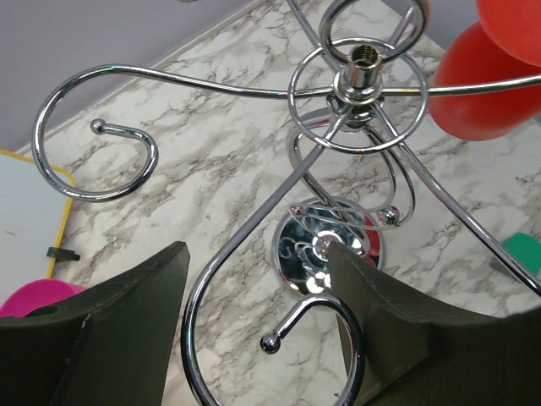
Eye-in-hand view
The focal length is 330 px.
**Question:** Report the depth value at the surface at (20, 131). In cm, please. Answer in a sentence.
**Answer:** From the viewpoint of this photo, the surface at (20, 131) is 53.2 cm away.

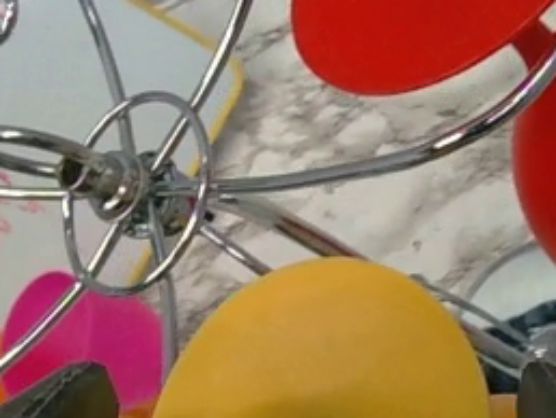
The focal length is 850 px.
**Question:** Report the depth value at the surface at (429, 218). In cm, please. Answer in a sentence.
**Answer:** From the viewpoint of this photo, the surface at (429, 218) is 55.3 cm away.

